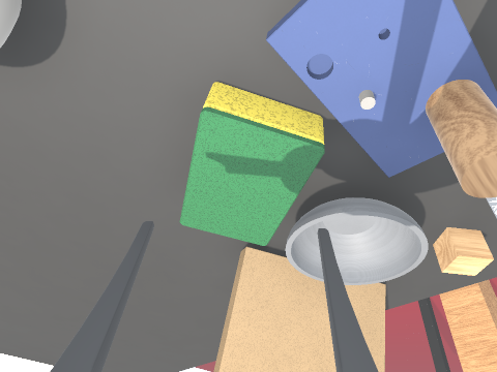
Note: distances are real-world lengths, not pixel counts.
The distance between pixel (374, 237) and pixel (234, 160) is 158 millimeters.
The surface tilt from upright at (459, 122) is 0 degrees.
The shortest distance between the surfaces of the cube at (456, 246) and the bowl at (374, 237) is 31 millimeters.
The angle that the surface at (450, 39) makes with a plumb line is 90 degrees.
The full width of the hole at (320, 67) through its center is 14 millimeters.
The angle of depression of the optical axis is 43 degrees.
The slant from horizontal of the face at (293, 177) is 0 degrees.
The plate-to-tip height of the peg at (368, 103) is 8 millimeters.
